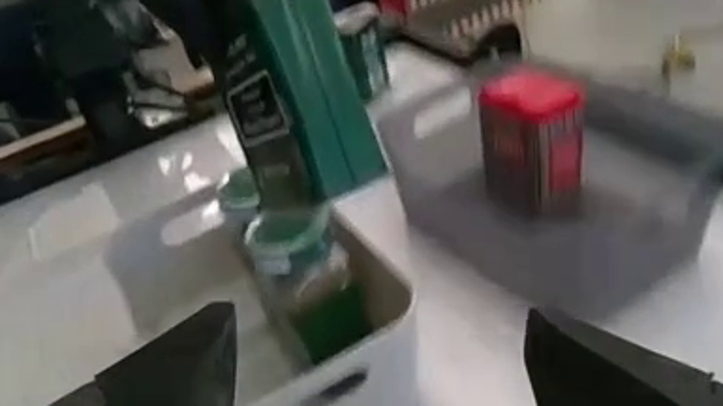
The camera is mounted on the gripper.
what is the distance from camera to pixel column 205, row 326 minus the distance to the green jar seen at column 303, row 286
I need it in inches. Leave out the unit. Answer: -8.8
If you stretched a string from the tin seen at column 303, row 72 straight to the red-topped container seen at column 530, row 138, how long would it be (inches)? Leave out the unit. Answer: 10.2
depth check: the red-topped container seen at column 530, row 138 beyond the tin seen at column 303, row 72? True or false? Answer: true
